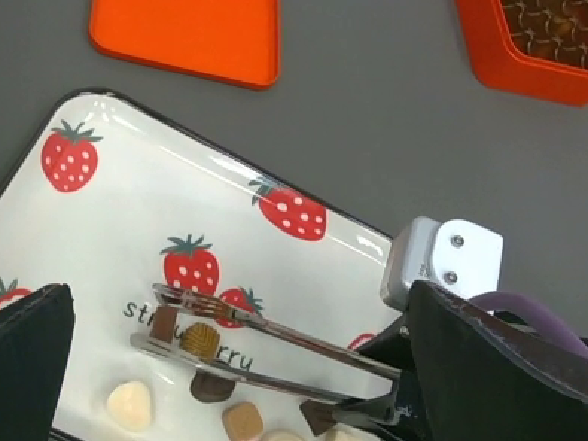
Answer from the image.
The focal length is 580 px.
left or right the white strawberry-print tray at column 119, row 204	Left.
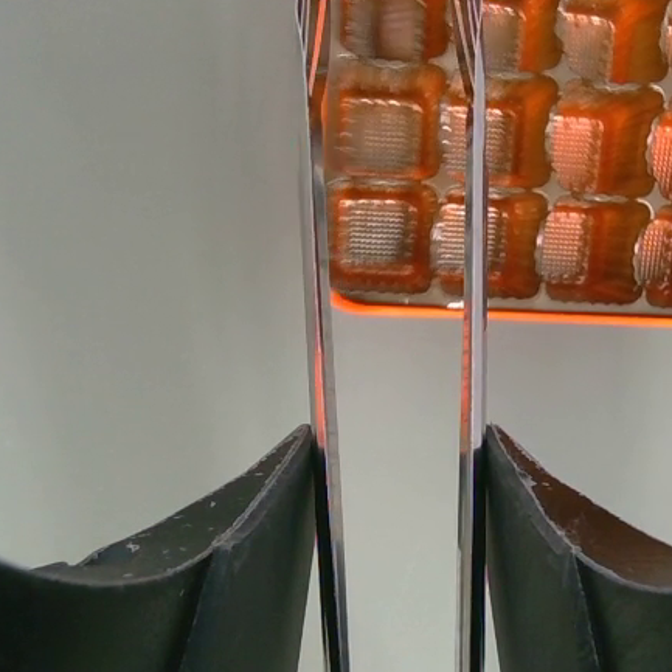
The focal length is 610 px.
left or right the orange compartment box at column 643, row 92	Right.
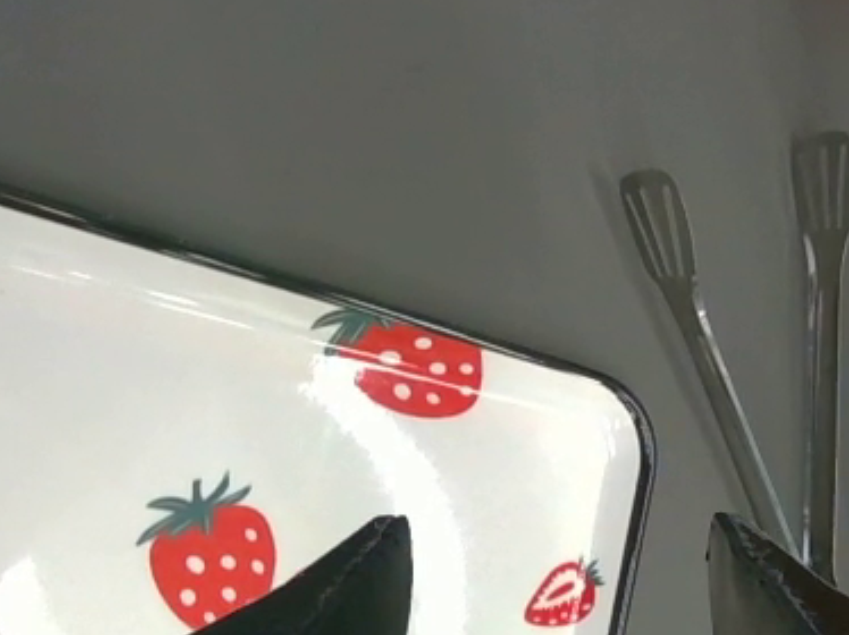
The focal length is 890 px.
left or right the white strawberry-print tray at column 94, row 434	Left.
